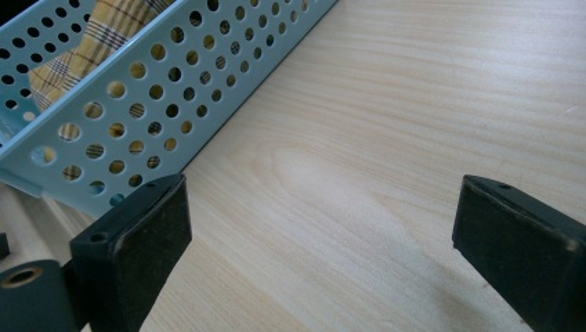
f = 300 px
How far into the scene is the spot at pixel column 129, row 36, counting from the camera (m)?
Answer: About 0.161 m from the camera.
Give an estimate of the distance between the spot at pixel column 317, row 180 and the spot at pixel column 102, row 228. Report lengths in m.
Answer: It comes to 0.119 m.
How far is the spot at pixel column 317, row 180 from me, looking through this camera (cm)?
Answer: 16.9 cm, roughly.
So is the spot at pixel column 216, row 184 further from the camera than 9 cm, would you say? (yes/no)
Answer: Yes.
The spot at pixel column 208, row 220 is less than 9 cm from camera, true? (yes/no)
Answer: No.
